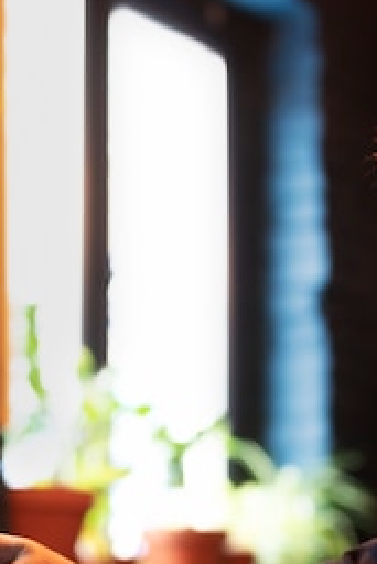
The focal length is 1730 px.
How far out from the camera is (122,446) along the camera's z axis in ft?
12.5

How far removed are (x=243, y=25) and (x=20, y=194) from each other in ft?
4.00

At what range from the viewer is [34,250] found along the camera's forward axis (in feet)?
12.8

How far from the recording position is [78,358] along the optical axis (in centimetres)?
397

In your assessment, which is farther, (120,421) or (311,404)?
(311,404)

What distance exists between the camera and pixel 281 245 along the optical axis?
188 inches

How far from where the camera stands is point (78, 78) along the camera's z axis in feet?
13.5

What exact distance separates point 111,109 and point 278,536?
111 cm

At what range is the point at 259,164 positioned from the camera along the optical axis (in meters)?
4.82

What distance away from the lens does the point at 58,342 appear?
3.94 metres

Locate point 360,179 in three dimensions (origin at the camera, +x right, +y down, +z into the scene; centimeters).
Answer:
(49, -29, 491)

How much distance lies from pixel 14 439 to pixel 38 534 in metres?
0.31

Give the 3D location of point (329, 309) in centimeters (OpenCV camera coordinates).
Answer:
(38, 7, 469)

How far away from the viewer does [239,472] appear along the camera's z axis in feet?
15.1

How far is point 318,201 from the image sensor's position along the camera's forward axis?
4.73 m

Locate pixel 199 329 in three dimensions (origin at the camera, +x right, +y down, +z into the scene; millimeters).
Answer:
(29, 125, 4561)

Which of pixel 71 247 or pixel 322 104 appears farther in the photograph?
pixel 322 104

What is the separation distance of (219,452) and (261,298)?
2.10ft

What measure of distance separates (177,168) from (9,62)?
29.4 inches

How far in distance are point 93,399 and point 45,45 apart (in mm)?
924
